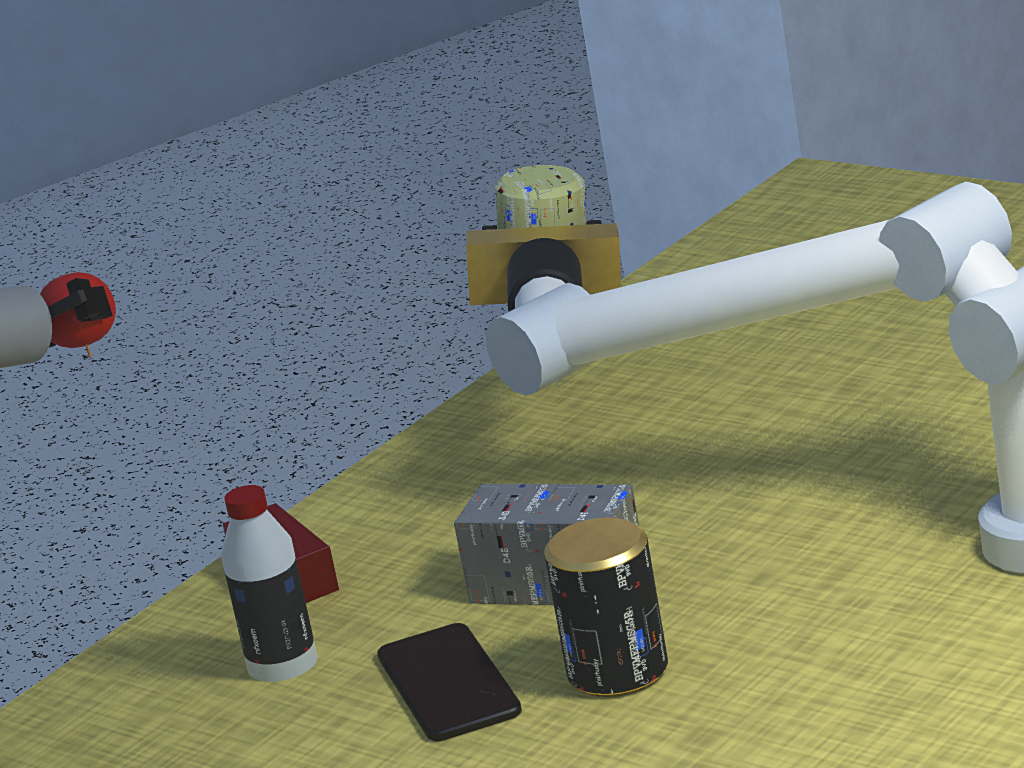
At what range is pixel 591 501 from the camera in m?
2.43

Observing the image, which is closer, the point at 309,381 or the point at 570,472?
the point at 570,472

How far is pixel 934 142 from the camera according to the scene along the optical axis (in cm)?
379.3

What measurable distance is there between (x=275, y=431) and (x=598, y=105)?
113.5 centimetres

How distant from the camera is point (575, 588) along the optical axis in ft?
7.46

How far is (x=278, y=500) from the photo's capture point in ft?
14.74

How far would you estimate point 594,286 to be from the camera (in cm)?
265.5

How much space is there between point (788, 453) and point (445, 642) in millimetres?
367

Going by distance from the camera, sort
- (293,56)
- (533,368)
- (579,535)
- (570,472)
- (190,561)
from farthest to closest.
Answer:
(293,56) > (190,561) > (570,472) > (533,368) > (579,535)

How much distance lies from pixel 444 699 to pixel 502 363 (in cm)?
30.6

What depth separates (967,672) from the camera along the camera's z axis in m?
2.26

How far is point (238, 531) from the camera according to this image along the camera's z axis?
2.37m

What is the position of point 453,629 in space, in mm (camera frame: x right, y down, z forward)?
(-44, 184, 2422)

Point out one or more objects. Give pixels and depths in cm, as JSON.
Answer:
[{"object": "can", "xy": [606, 606], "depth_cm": 227.4}, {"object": "phone", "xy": [448, 682], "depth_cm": 235.1}]

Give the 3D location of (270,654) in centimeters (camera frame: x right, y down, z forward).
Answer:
(-18.0, 20.1, 240.3)

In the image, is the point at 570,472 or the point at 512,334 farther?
the point at 570,472

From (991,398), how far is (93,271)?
10.612 feet

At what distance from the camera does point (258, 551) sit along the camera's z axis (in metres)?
2.37
